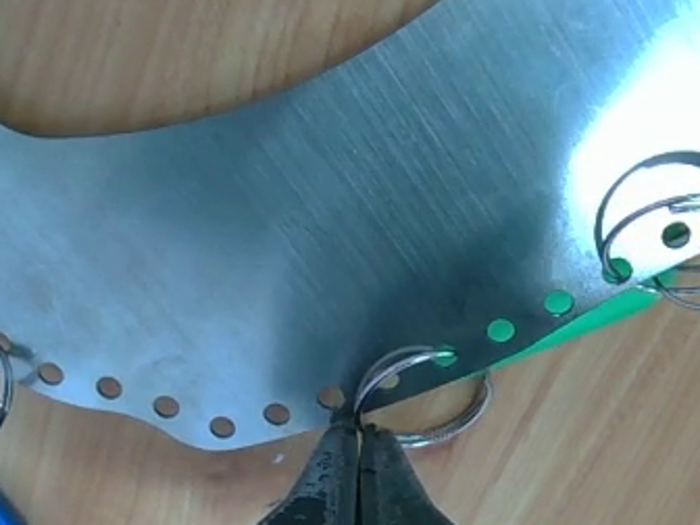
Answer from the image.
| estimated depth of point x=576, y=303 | 5 in. |
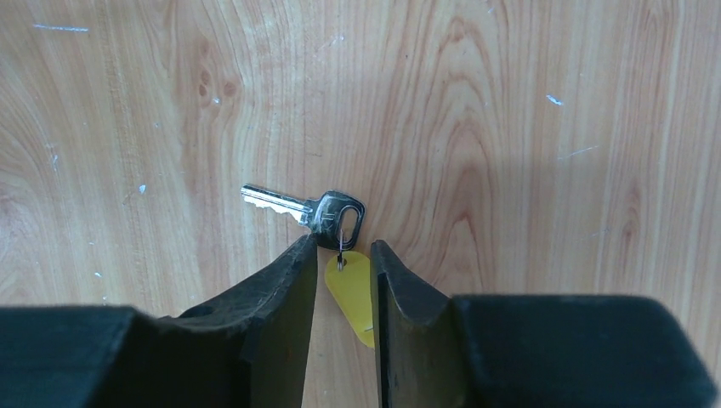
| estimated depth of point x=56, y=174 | 6 in. |
